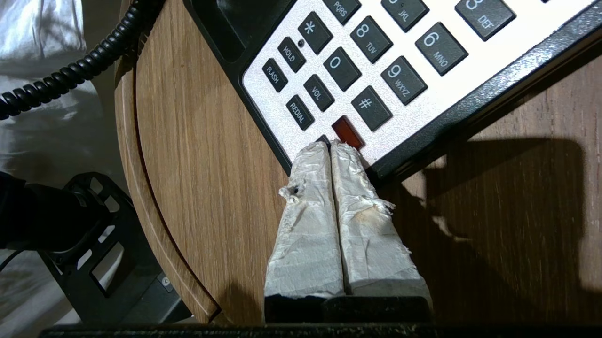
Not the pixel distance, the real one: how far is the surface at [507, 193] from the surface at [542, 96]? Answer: 4 cm.
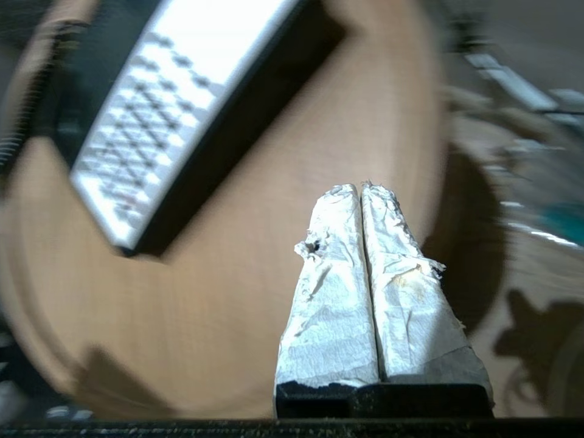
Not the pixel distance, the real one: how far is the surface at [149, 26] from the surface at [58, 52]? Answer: 15 cm.
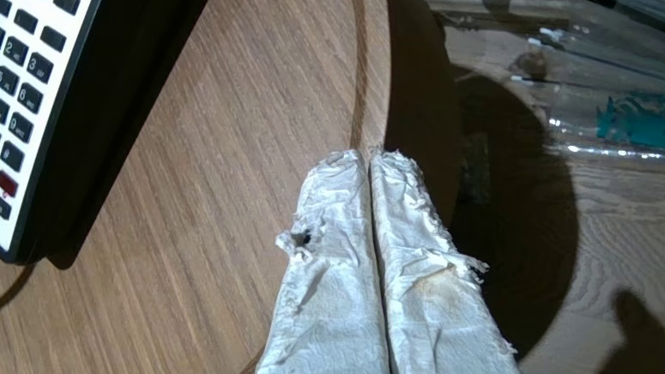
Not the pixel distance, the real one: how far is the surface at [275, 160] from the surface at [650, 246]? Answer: 63 cm.
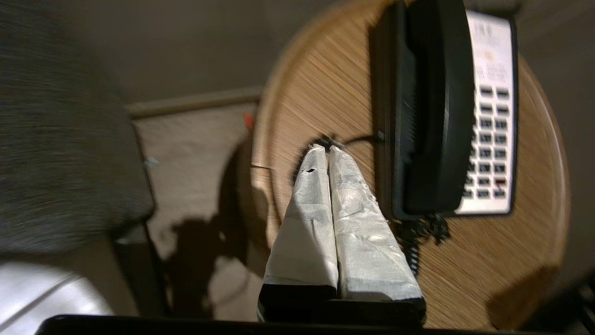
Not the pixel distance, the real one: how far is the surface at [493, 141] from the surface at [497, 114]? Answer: 3 cm.
